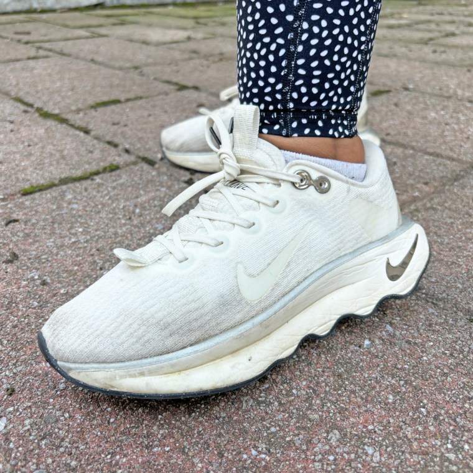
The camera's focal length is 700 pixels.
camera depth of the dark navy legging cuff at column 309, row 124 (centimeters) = 54.1
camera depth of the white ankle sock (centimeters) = 55.2
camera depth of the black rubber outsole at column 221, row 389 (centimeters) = 49.8
